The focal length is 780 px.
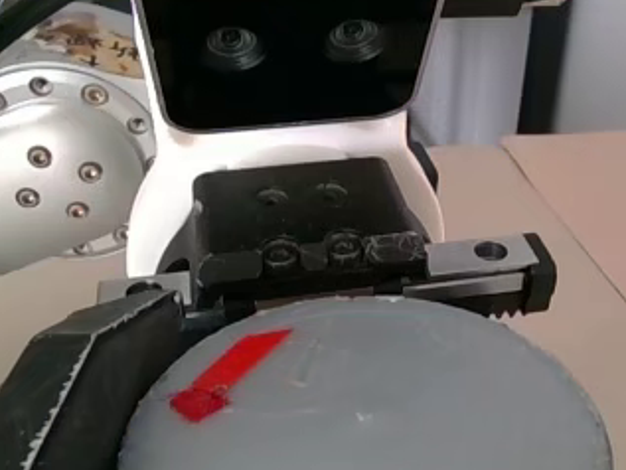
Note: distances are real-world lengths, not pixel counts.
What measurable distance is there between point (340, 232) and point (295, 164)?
0.073 ft

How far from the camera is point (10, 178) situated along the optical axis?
20.1cm

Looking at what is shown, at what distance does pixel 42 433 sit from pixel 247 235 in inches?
2.60

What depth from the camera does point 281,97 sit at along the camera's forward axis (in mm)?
128

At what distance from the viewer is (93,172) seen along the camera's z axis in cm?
20.5

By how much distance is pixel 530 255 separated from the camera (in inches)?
5.17

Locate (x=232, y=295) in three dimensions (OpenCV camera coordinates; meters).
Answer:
(-0.012, 0.009, 0.120)

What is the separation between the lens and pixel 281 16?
0.370ft

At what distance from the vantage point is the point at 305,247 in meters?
0.124

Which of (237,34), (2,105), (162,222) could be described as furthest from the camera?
(2,105)

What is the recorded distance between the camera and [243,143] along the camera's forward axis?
0.461 ft

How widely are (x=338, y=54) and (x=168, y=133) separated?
0.120 ft

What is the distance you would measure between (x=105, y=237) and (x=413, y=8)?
0.134 metres

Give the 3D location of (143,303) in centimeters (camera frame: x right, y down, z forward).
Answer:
(-1.9, 0.8, 8.7)

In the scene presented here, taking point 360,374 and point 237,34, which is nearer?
point 360,374

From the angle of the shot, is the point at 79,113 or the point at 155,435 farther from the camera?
the point at 79,113

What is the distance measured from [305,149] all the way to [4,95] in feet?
0.308

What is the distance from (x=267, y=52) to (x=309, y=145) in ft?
0.090

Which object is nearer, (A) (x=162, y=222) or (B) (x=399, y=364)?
(B) (x=399, y=364)

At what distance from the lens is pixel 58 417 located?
66 millimetres

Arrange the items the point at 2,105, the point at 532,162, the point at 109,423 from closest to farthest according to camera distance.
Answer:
1. the point at 109,423
2. the point at 2,105
3. the point at 532,162

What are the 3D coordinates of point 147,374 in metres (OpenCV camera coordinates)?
(-0.017, 0.015, 0.083)

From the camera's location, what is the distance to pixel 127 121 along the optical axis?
0.667ft
